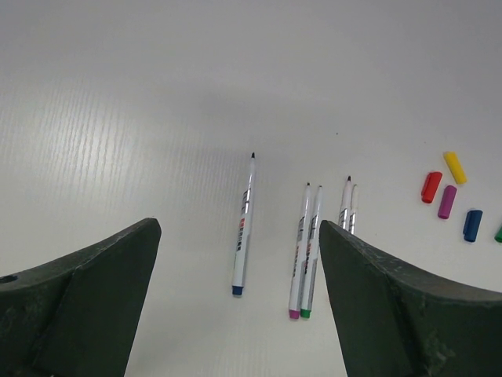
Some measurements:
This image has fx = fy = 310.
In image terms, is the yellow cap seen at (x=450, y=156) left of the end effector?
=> no
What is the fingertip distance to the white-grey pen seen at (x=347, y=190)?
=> 20.7 centimetres
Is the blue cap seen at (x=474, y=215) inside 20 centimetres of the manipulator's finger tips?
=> no
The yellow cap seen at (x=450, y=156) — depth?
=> 38.0 centimetres
